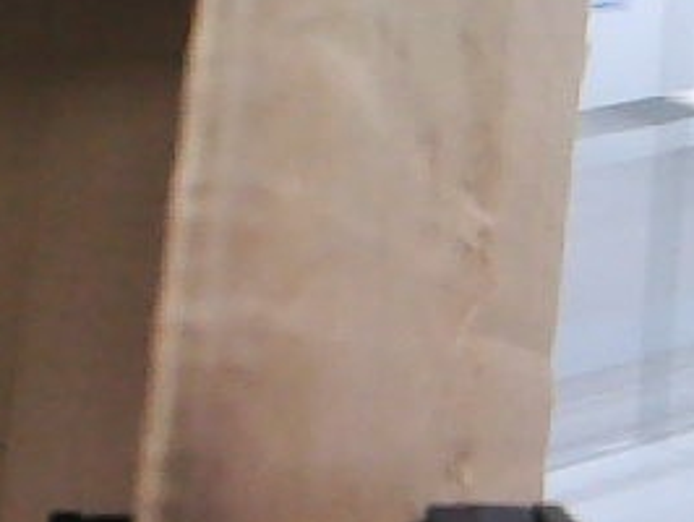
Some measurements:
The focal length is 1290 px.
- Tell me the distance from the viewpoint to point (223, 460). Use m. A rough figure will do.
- Approximately 0.07 m.
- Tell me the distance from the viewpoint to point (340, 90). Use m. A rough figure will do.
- Approximately 0.09 m.
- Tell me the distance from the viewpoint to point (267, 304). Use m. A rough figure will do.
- Approximately 0.07 m.
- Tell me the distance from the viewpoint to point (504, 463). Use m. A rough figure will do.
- Approximately 0.17 m.
